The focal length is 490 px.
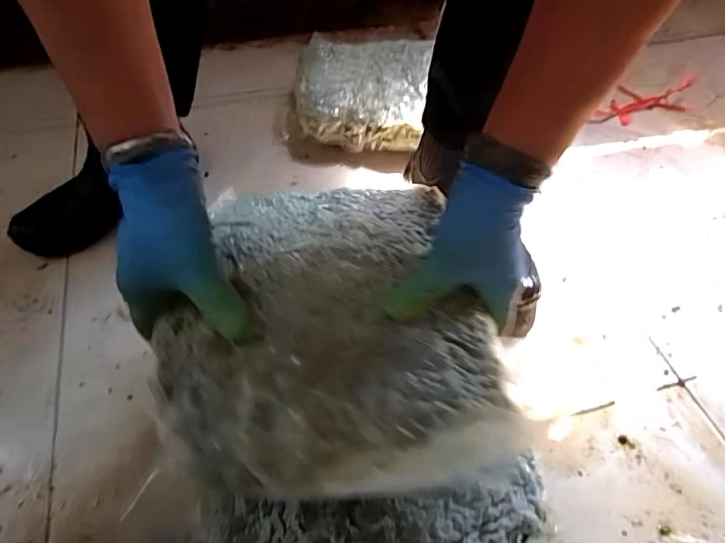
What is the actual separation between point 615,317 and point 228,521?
446mm

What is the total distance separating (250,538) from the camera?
36.6cm

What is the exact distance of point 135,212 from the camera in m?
0.308

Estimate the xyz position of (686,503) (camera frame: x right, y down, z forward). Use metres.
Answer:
(0.284, 0.203, 0.431)

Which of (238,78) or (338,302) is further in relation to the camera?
(238,78)

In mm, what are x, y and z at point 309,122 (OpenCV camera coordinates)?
(-72, -206, 678)

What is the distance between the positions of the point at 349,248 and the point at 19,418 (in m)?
0.354

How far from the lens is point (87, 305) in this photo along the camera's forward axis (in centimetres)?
53.4

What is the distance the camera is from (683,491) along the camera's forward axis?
437 millimetres

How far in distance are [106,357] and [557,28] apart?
487 mm

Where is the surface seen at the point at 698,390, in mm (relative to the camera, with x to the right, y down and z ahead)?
(345, 122, 506)

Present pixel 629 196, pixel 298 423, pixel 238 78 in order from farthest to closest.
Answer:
pixel 238 78, pixel 629 196, pixel 298 423

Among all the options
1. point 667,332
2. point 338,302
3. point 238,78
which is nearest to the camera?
point 338,302

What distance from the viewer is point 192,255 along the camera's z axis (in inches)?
12.05

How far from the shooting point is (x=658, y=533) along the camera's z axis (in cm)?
41.5

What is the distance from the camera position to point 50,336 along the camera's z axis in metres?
0.513

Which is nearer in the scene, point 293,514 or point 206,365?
point 206,365

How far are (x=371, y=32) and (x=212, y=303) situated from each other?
799 mm

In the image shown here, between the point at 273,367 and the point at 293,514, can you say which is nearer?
the point at 273,367

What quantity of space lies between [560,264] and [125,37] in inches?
20.24

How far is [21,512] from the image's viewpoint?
40.9 cm

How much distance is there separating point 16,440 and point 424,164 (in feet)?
1.594

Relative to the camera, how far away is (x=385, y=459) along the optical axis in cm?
26.4
